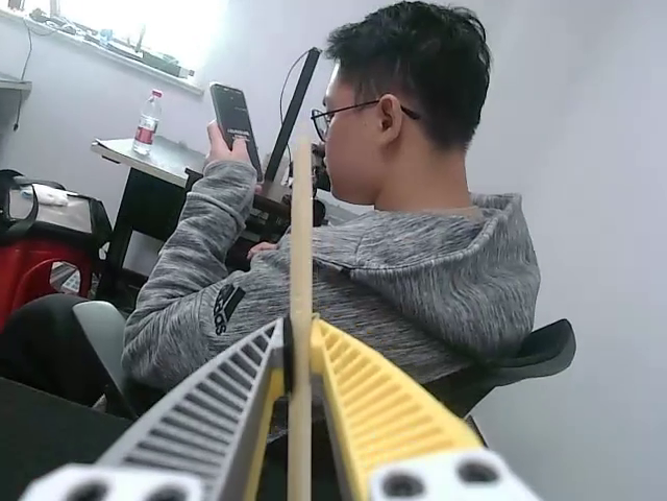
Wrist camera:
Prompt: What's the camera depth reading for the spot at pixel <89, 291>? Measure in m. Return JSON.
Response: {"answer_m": 1.48}

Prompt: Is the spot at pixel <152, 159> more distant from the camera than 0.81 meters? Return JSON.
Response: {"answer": true}

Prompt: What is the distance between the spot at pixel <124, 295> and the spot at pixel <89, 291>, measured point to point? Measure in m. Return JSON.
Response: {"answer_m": 0.33}

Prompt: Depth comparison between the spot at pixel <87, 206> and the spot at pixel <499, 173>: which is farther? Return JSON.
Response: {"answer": "spot at pixel <499, 173>"}

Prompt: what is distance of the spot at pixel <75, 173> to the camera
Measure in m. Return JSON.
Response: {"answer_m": 1.89}

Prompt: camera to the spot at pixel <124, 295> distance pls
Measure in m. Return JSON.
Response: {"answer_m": 1.81}

